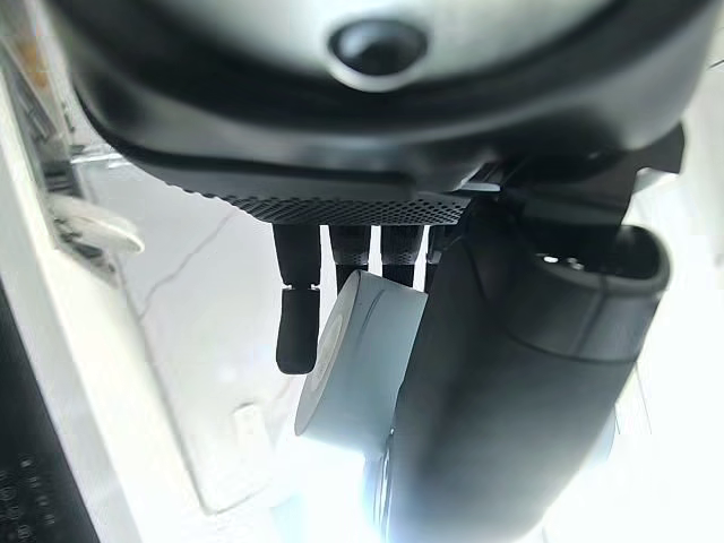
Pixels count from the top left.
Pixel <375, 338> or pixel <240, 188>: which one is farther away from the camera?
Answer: pixel <375, 338>
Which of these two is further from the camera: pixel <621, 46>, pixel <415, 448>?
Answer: pixel <415, 448>
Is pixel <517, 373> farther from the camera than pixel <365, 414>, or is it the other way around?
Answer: pixel <365, 414>
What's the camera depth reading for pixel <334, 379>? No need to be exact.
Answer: 11 cm
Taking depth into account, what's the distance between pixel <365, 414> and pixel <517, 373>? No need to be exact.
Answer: 6 cm
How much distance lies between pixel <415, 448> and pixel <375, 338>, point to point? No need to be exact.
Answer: 4 cm
